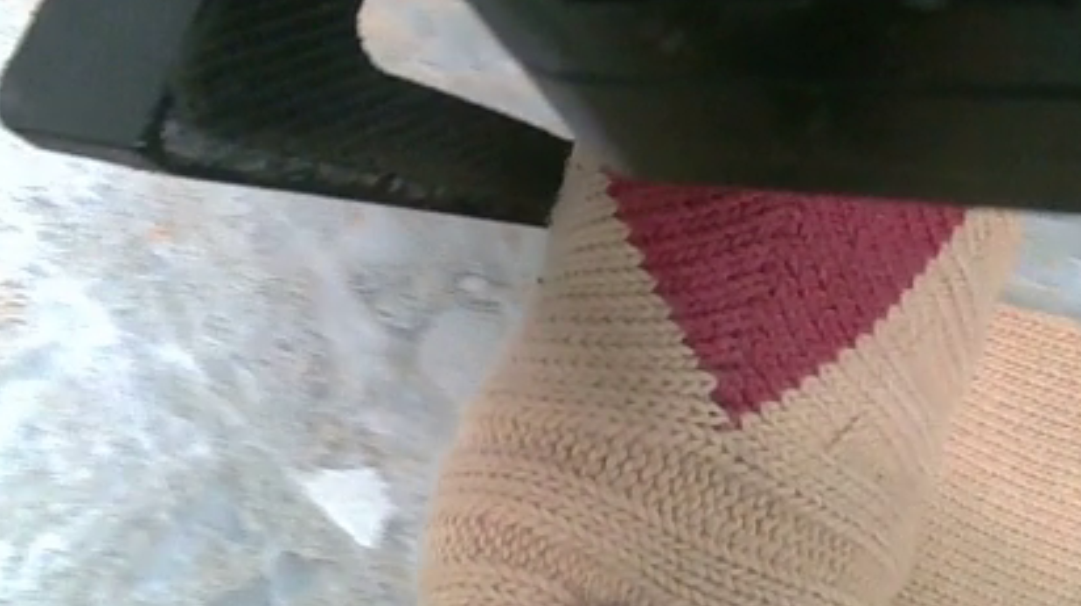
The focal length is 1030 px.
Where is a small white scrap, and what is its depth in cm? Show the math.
Position in the image: (355, 499)
Endpoints: (326, 469), (384, 527)
Apparent span = √((384 - 326)² + (527 - 469)²) = 82 px
Real span ≈ 1.0 cm
Depth = focal length · real span / apparent span = 1030 · 1.0 / 82 = 12.6 cm
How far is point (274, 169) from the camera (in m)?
0.078
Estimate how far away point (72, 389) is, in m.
0.130
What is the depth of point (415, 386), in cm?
13.4
